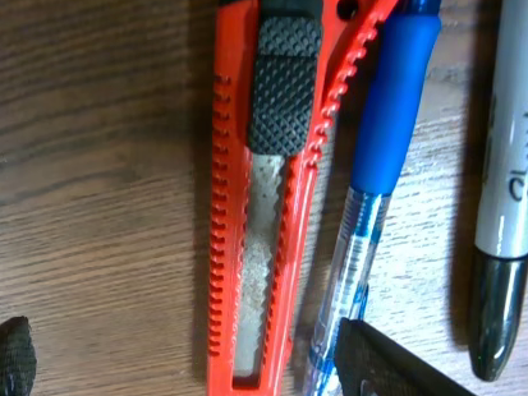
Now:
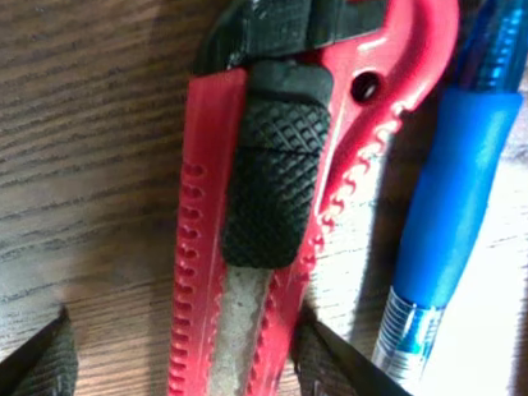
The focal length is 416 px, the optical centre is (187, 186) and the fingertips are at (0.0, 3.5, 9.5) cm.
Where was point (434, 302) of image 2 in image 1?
[381, 189]
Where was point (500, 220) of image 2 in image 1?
[433, 133]
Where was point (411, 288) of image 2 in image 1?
[363, 180]
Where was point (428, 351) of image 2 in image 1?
[377, 237]
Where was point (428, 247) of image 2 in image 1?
[374, 143]
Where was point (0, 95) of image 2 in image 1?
[51, 11]
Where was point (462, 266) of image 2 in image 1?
[402, 160]
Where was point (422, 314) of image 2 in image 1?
[372, 201]
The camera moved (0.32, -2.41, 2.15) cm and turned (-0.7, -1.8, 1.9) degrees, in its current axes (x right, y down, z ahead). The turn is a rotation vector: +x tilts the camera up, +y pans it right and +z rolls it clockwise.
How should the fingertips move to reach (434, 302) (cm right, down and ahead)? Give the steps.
In image 1: (381, 189)
Lens distortion: small
With the camera's turn undone = (381, 189) rotated by (0.7, 1.8, -1.9) degrees = (397, 177)
Disparity in y = 177 − 302 = -125 px
Pixels from centre = 177 − 186 = -9 px
Depth = (focal length × move down − pixels from centre × move ahead) ÷ disparity = (416 × (-2.41) − (-9) × 2.15) ÷ (-125) = (-1002.56 − (-19.35)) ÷ (-125) = -983.21 ÷ (-125) = 7.9 cm
Right of the camera = (x − centre x) × depth ÷ focal length = (434 − 187) × 7.9 ÷ 416 = 4.7 cm
Down from the camera = (y − centre y) × depth ÷ focal length = (302 − 186) × 7.9 ÷ 416 = 2.2 cm
Offset = (right, down, depth) − fingertips = (4.7, 2.2, 7.9) − (0.0, 3.5, 9.5) = (4.7, -1.3, -1.6) cm
Between the fingers? no
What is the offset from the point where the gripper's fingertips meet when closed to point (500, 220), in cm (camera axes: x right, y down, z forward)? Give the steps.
In image 1: (433, 133)
Lens distortion: small
With the camera's turn undone = (433, 133) rotated by (0.7, 1.8, -1.9) degrees = (449, 118)
Disparity in y = 118 − 220 = -102 px
Pixels from centre = 118 − 186 = -68 px
Depth = (focal length × move down − pixels from centre × move ahead) ÷ disparity = (416 × (-2.41) − (-68) × 2.15) ÷ (-102) = (-1002.56 − (-146.2)) ÷ (-102) = -856.36 ÷ (-102) = 8.4 cm
Right of the camera = (x − centre x) × depth ÷ focal length = (500 − 187) × 8.4 ÷ 416 = 6.3 cm
Down from the camera = (y − centre y) × depth ÷ focal length = (220 − 186) × 8.4 ÷ 416 = 0.7 cm
Offset = (right, down, depth) − fingertips = (6.3, 0.7, 8.4) − (0.0, 3.5, 9.5) = (6.3, -2.8, -1.1) cm
Between the fingers? no
